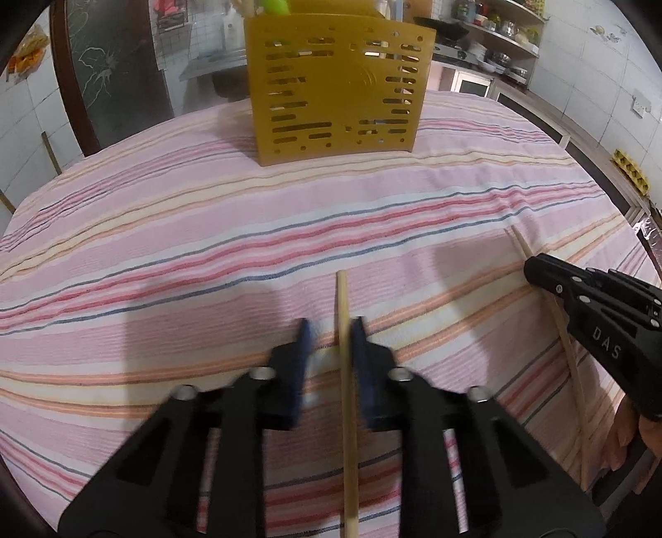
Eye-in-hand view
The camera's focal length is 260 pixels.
**Question:** Guess how far the point at x=191, y=277 is from the lens.
**Answer:** 13.5cm

**Question:** Find out if the point at x=113, y=238 is farther than 28cm from the camera
Reply YES or NO.
**Answer:** NO

**Question:** Is it the case that the point at x=324, y=111 is closer to the camera than the point at x=294, y=233? Reply YES or NO.
**Answer:** NO

**Question:** nearer the camera? the point at x=385, y=376 or the point at x=220, y=207
**Answer:** The point at x=385, y=376

**Question:** From the camera's point of view, is the point at x=340, y=106 more than 8cm away? Reply YES or NO.
**Answer:** YES

